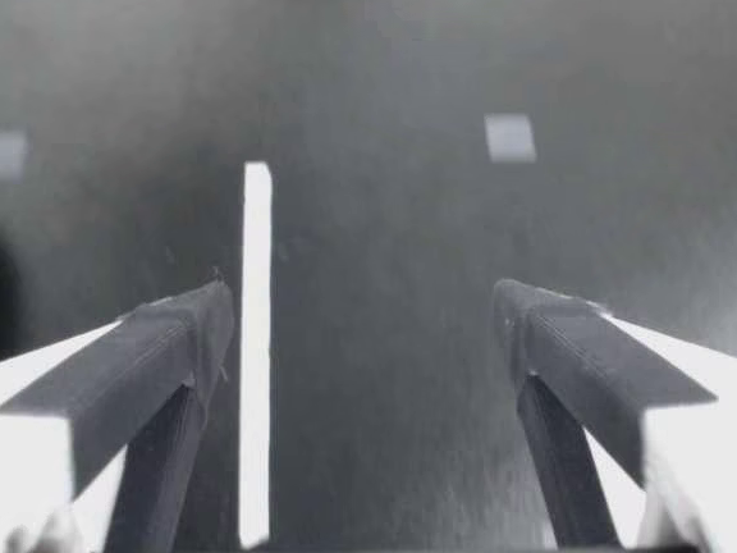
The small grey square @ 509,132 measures 0.019 metres across.
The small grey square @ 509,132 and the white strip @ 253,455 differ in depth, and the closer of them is the white strip.
